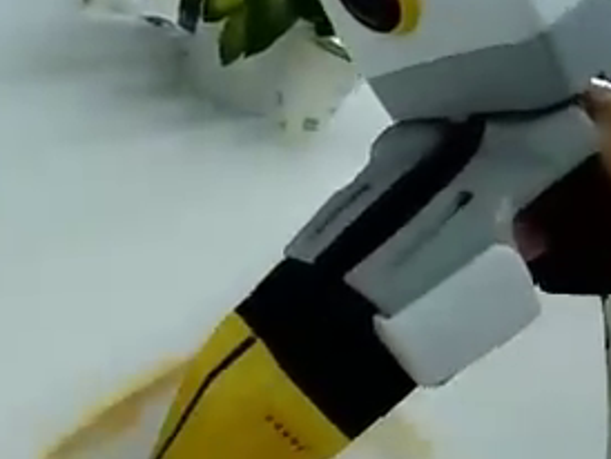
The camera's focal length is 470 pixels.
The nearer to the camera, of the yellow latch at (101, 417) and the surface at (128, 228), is the yellow latch at (101, 417).
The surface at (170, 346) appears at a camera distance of 23.8 cm.
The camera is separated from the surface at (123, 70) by 47.8 cm.
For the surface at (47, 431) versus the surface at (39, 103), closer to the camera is the surface at (47, 431).
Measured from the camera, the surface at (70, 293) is 23.2 cm away.
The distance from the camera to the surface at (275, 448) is 9.3 cm.
